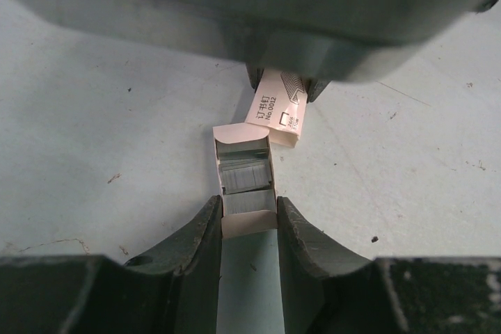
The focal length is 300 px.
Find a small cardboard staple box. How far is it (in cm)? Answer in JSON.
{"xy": [254, 220], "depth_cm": 14.0}
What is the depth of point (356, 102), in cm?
18.4
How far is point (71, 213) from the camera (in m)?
0.146
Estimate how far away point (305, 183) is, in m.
0.163
